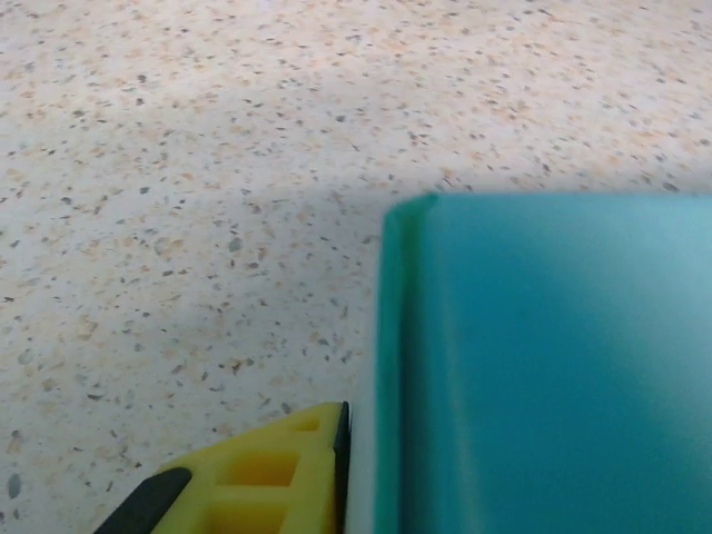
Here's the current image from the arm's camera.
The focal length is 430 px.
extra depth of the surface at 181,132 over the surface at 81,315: 2.9 cm
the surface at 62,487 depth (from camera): 11.1 cm
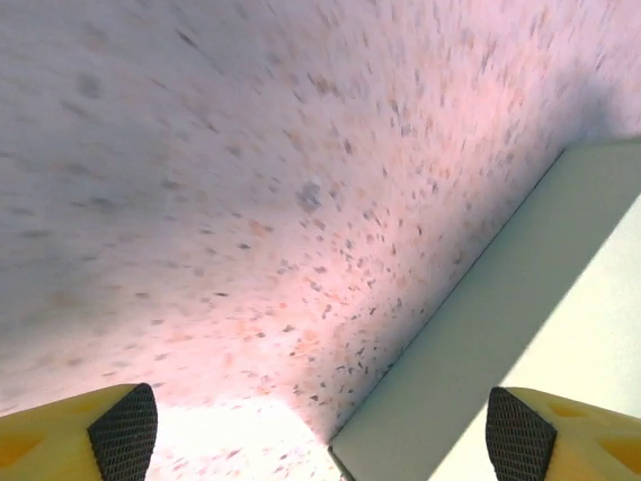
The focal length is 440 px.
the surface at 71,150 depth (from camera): 10.4 cm
